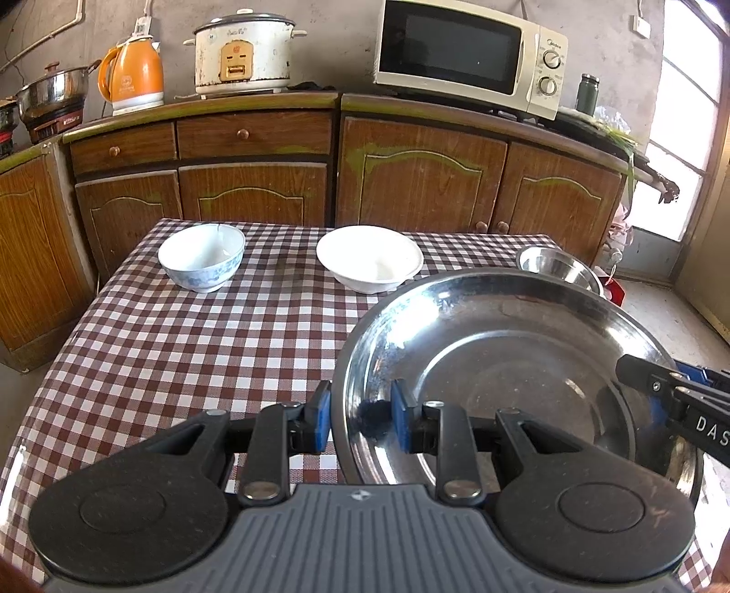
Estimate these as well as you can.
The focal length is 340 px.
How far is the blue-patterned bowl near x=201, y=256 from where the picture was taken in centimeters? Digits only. 48.0
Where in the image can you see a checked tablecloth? x=183, y=338
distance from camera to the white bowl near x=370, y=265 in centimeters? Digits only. 52.9
